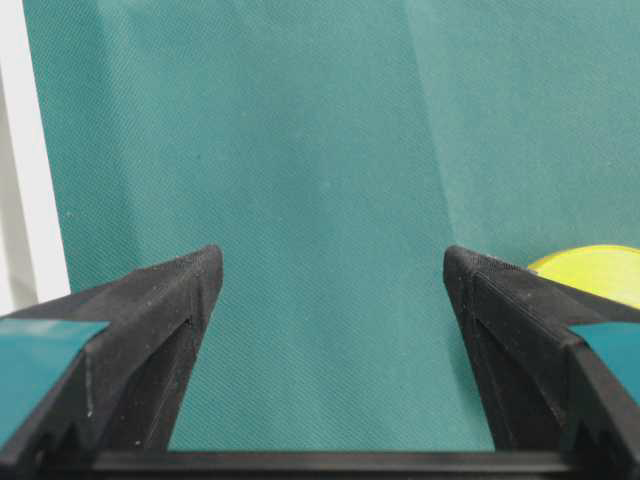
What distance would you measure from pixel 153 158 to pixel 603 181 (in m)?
0.171

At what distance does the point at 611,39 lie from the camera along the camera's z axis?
24.1 centimetres

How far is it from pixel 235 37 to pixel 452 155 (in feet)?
0.316

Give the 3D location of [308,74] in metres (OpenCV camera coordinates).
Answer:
(0.000, -0.063, 0.247)

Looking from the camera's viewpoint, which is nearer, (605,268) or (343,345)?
(605,268)

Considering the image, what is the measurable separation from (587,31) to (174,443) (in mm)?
221

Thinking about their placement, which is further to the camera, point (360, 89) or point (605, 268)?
point (360, 89)

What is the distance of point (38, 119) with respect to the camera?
0.212m

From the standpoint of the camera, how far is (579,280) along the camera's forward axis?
217 mm

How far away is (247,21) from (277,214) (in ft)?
0.255

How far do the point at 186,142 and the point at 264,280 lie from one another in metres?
0.062

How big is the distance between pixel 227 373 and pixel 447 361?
0.082 meters

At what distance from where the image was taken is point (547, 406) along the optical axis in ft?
0.412

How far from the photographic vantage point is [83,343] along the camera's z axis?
0.097 meters

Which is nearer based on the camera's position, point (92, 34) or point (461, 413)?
point (461, 413)

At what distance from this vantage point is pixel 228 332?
0.240 m

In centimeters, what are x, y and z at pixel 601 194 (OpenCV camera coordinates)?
(10.9, -1.5, 23.6)

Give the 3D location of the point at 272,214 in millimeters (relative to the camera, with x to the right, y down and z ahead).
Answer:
(-14, -8, 243)

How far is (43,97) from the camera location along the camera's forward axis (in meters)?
0.253

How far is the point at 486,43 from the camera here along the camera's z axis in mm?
244

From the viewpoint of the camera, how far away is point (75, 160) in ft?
0.820
